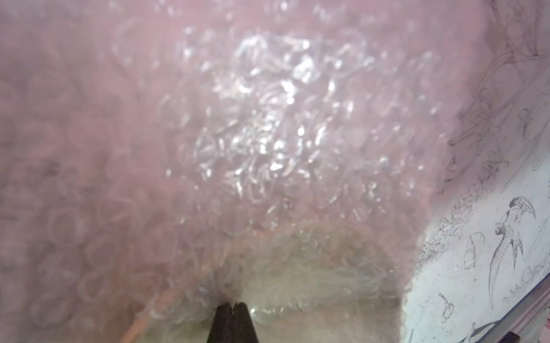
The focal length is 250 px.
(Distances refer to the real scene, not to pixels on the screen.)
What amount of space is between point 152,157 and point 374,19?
100 millimetres

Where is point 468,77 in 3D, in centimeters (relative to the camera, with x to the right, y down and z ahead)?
(10.9, -5.1, 16.3)

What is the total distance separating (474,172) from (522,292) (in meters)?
0.320

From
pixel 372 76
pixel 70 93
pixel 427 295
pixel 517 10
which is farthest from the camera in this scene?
pixel 427 295

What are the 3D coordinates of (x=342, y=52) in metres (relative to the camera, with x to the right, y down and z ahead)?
(0.025, -0.043, 0.101)

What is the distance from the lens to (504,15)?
16.9 cm

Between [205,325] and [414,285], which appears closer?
[205,325]

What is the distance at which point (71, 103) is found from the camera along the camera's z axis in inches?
2.13

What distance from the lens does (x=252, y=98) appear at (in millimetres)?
82

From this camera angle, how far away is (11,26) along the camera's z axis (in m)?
0.045

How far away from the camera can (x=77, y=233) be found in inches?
2.40

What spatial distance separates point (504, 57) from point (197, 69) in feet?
0.672

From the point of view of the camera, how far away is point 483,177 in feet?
0.710

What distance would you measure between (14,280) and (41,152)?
3.4cm

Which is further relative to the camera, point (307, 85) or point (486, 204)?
point (486, 204)

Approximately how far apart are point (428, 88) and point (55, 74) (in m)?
0.159

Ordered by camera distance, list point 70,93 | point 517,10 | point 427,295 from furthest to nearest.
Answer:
1. point 427,295
2. point 517,10
3. point 70,93

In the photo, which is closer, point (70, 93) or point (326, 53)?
point (70, 93)

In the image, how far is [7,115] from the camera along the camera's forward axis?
0.156 feet

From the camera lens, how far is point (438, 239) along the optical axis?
0.199 metres

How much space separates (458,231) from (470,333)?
17.7cm

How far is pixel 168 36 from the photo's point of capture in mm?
64

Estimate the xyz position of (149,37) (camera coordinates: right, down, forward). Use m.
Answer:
(-0.033, -0.033, 0.061)
